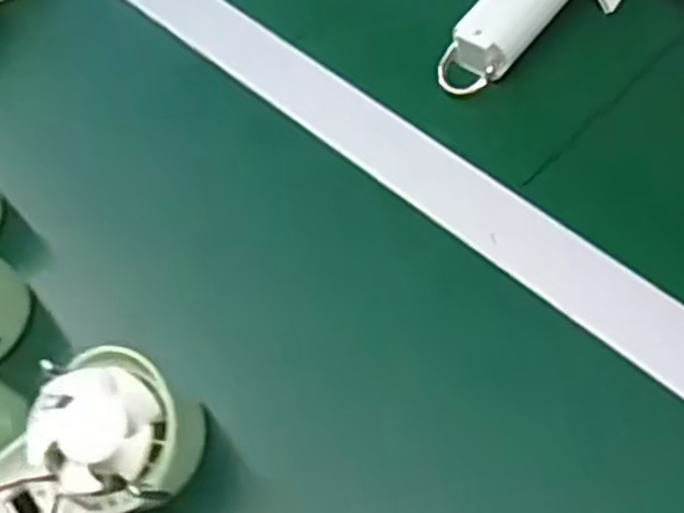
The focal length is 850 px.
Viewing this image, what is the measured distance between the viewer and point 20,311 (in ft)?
1.451

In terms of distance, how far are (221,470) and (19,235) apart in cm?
18.5

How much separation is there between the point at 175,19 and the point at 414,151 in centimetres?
20.4

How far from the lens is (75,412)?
1.158 feet

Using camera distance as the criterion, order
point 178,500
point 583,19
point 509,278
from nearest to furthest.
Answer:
point 178,500 → point 509,278 → point 583,19

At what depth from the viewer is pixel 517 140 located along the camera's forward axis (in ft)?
1.590

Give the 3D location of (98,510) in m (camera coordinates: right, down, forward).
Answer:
(-0.094, 0.100, 0.358)

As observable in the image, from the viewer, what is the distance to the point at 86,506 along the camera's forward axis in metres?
0.358

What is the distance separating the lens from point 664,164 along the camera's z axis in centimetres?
46.5

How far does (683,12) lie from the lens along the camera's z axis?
1.689ft

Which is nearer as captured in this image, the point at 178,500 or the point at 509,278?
the point at 178,500

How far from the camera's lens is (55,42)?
1.949 feet

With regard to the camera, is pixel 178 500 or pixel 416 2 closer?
pixel 178 500

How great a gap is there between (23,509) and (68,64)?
31.7 cm

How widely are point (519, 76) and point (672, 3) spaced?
11.9cm

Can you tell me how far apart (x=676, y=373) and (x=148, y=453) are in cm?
23.0

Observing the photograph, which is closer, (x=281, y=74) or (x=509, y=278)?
(x=509, y=278)

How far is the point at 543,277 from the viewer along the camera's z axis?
1.354 feet

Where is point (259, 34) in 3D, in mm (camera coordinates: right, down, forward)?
(-49, -141, 540)

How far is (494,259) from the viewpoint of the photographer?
16.72 inches

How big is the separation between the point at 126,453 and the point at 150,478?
1.5 cm

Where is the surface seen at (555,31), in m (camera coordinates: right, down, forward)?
(0.135, -0.141, 0.514)

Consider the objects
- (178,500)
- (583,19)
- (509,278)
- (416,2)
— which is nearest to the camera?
(178,500)
